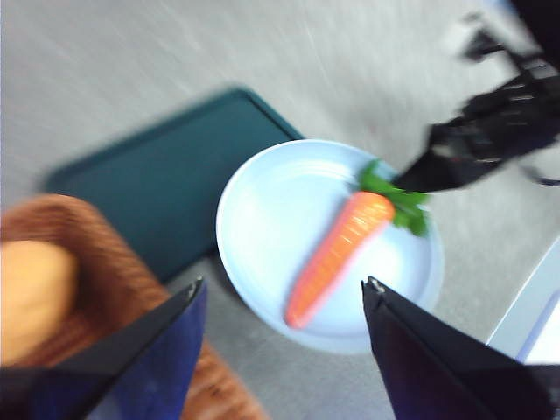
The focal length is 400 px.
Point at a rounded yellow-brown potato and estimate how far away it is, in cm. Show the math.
Pixel: (39, 282)
Opposite edges: (38, 241), (38, 345)
Size in the image = 345 − 241 = 104 px
Physical size ≈ 7.3 cm
Distance from the camera = focal length × physical size ÷ size in the image = 400 × 7.3 ÷ 104 = 28.1 cm
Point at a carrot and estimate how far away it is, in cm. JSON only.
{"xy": [370, 209], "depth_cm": 38.2}
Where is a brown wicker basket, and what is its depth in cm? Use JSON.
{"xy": [119, 289], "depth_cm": 30.7}
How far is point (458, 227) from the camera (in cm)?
46.7
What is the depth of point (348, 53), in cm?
62.3
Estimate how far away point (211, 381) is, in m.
0.277
